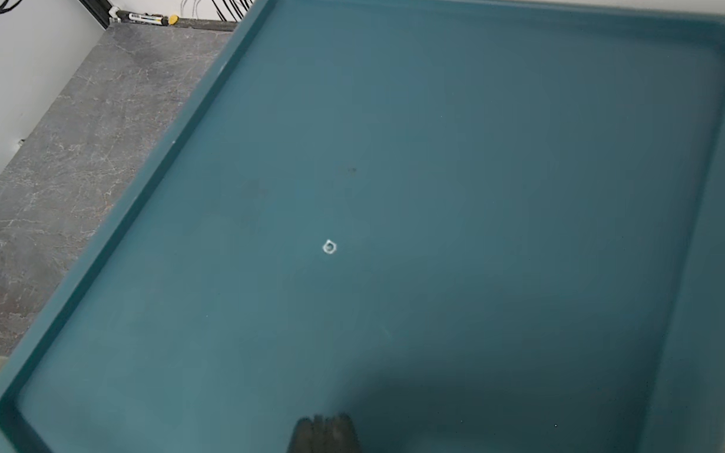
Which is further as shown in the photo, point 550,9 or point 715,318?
point 550,9

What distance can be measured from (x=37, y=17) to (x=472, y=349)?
0.84 metres

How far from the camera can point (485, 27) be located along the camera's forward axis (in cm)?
13.6

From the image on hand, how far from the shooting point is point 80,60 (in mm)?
672

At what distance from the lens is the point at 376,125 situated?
0.13 m

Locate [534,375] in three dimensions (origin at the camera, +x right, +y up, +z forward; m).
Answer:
(0.037, -0.031, 0.093)

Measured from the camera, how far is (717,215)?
97mm

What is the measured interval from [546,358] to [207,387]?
8.8 cm

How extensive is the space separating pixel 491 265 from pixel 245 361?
0.07m

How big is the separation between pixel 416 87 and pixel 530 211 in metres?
0.05

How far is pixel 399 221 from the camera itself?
0.386 feet

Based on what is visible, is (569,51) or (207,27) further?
(207,27)

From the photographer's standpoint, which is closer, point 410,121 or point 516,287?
point 516,287

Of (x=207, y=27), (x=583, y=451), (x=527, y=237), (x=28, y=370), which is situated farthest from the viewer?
(x=207, y=27)

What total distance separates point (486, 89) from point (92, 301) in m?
0.15

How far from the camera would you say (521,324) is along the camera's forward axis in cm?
9.8

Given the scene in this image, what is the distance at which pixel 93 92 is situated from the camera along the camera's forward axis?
58.0cm

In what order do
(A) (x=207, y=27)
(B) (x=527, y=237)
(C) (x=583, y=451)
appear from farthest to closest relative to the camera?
(A) (x=207, y=27) > (B) (x=527, y=237) > (C) (x=583, y=451)

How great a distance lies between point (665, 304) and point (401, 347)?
0.06m

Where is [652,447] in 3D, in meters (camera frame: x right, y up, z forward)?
(0.055, -0.039, 0.084)

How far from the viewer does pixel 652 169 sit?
106mm

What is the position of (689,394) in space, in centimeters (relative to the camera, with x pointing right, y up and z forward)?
(6.3, -3.1, 8.6)

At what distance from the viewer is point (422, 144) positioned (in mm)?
126
